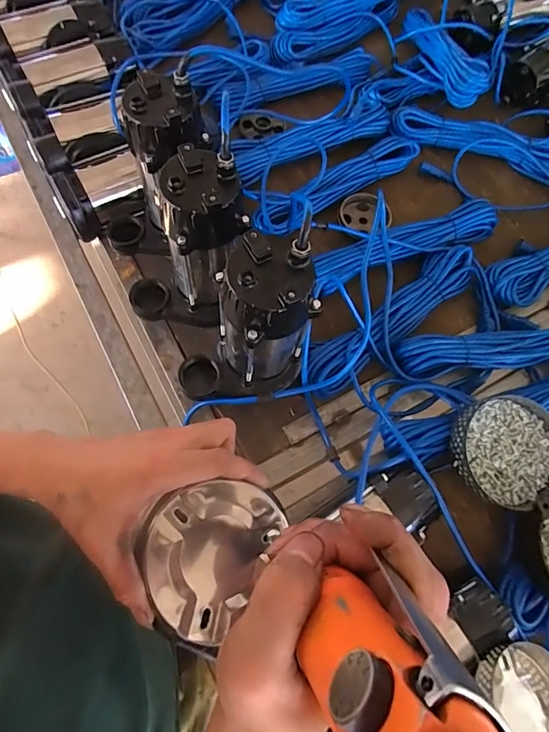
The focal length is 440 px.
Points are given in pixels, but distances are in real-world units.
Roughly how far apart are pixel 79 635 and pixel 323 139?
2.601 feet

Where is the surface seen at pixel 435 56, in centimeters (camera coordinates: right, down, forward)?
(32.7, -62.8, 83.4)

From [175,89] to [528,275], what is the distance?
60.4 cm

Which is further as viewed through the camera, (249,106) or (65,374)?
(65,374)

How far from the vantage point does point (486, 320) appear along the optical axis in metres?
0.701

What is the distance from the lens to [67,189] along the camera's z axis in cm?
61.5

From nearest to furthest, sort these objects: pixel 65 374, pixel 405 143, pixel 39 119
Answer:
pixel 39 119, pixel 405 143, pixel 65 374

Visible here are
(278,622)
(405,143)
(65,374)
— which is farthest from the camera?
(65,374)

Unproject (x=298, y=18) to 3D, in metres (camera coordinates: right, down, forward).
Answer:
(0.052, -0.755, 0.881)

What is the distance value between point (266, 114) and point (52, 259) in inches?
43.18

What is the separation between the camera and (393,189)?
31.36 inches

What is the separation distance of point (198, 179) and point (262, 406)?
1.060 feet

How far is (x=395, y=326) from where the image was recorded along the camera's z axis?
0.660 metres

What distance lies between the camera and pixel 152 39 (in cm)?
84.2

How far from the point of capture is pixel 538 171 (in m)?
0.818

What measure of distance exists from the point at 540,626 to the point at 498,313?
419mm

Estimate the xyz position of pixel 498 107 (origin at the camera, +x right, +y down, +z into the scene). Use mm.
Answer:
(476, -552, 888)

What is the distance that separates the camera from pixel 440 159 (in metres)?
0.844

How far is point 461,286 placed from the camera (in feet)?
2.310

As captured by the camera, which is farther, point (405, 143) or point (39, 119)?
point (405, 143)

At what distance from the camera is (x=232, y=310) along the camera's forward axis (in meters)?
0.417

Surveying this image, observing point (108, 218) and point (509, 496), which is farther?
point (108, 218)

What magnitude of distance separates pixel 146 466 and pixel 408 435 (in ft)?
1.280
